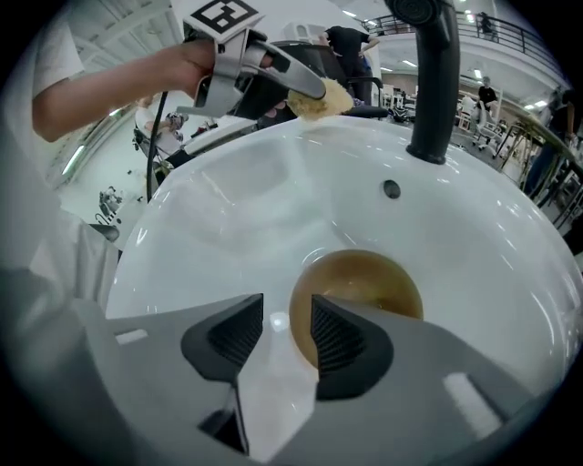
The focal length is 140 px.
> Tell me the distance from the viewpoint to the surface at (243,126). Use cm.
about 72.7 cm
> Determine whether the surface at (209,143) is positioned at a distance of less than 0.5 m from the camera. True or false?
false
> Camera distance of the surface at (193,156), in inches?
about 27.7 in
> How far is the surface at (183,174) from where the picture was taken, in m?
about 0.239 m
